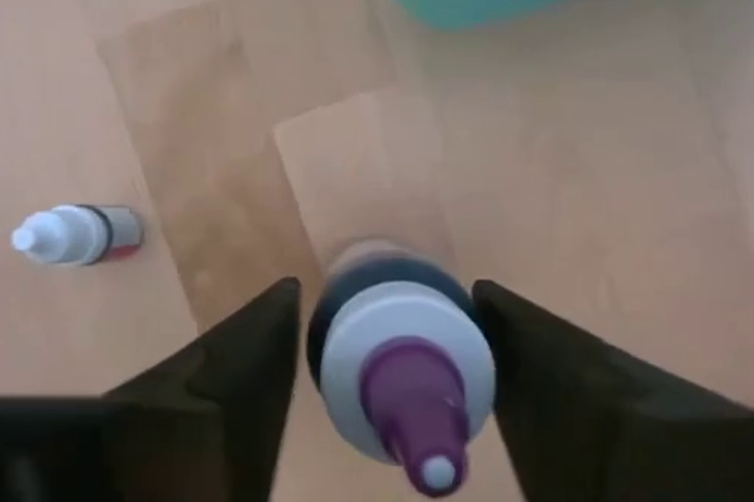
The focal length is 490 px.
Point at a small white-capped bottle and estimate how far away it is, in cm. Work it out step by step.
Pixel: (72, 233)
Edge pixels: (76, 205), (76, 265)
Size in pixels = 265 - 205 = 60 px
True size: about 1.8 cm
Distance from the camera = focal length * true size / size in pixels = 490 * 1.8 / 60 = 14.7 cm
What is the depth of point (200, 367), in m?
0.07
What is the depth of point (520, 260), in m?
0.16
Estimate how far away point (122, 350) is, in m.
0.17
